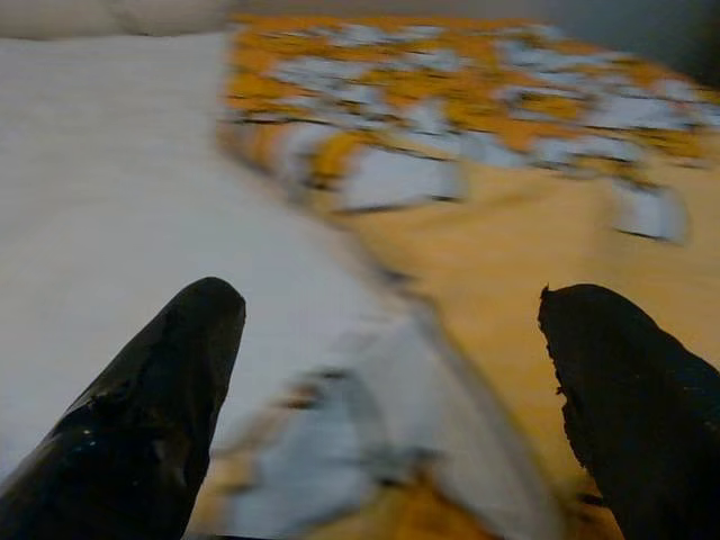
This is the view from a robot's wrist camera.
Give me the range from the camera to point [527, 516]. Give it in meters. ~0.263 meters.
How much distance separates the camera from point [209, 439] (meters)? ~0.079 meters.
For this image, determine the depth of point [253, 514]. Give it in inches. ~10.5 inches.
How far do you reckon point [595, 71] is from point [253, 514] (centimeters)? ~98.5 centimeters.
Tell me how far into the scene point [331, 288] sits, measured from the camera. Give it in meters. ~0.394 meters.
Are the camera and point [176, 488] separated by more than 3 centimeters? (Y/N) Y.
